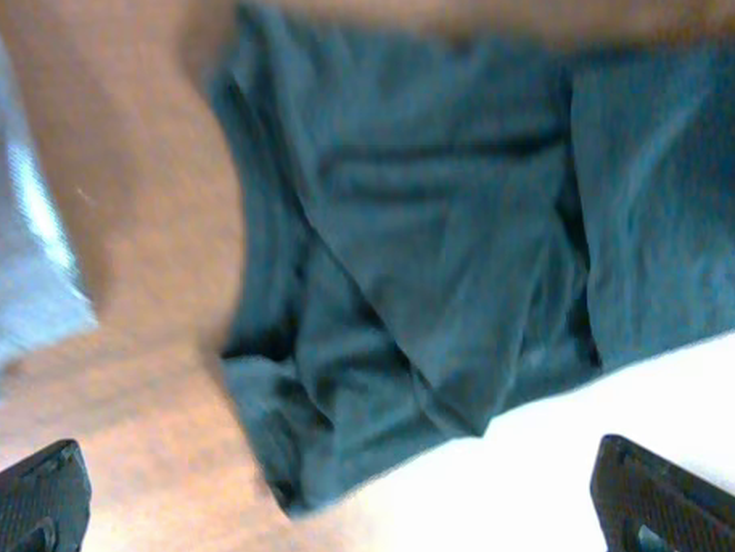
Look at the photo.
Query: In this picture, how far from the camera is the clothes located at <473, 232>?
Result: 32 cm
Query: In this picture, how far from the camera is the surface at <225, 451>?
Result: 31 cm
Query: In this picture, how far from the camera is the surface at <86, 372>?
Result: 28 cm
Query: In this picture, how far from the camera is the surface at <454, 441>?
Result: 36 cm
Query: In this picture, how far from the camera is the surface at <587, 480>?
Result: 41 cm
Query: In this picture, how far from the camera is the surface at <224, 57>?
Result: 29 cm
